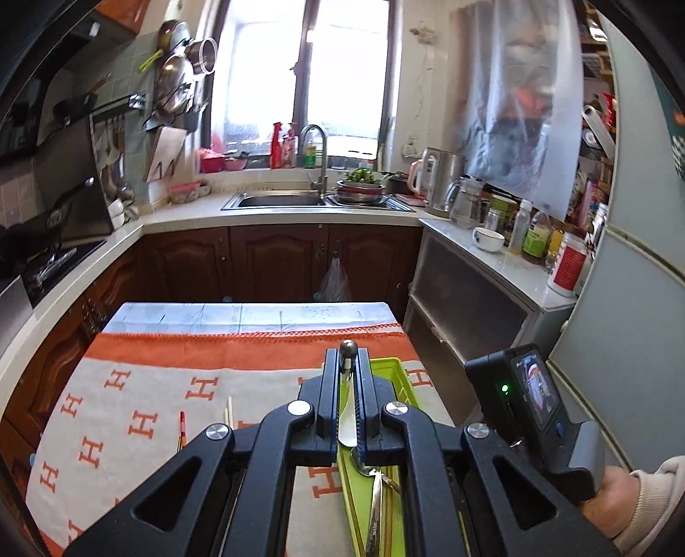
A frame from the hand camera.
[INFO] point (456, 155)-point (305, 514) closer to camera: Point (305, 514)
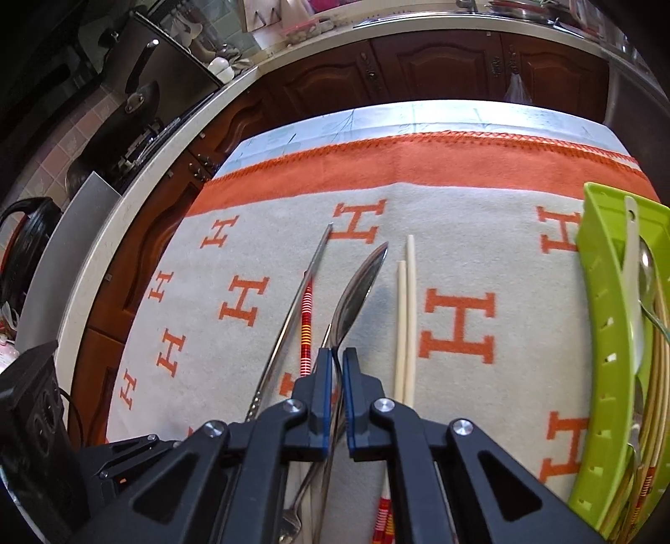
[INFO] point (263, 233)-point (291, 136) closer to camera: Point (263, 233)
